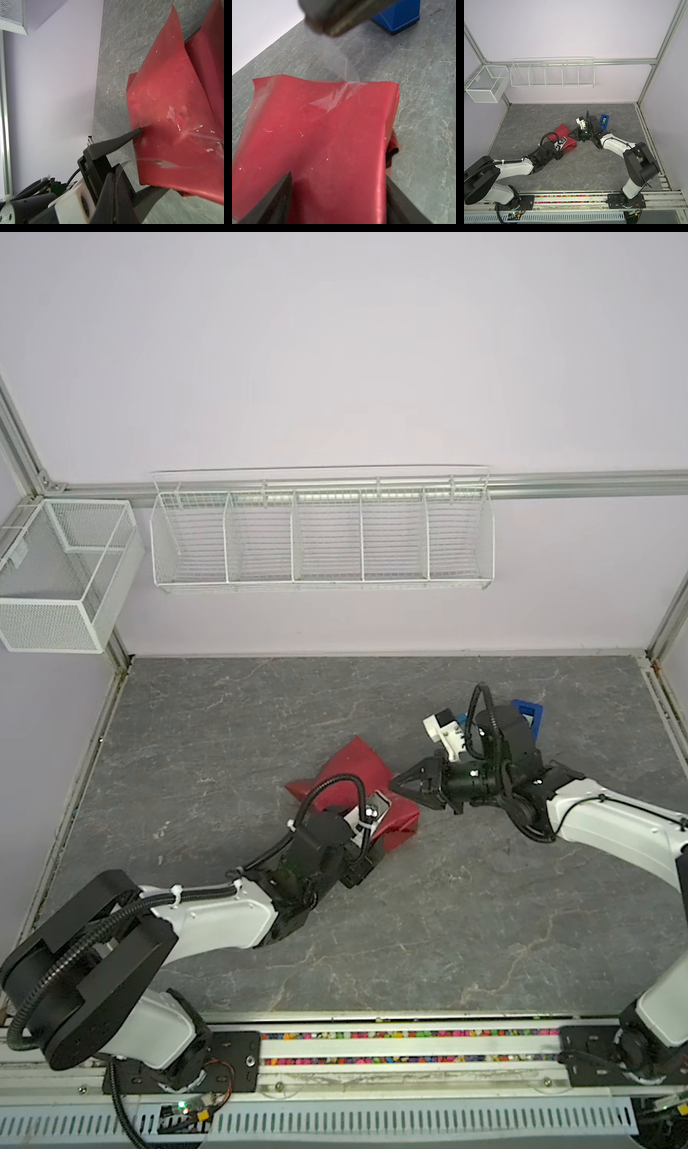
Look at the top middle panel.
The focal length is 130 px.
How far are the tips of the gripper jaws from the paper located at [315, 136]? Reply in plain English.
Straight-line range from the fingertips to the paper located at [315, 136]: 3.6 cm.
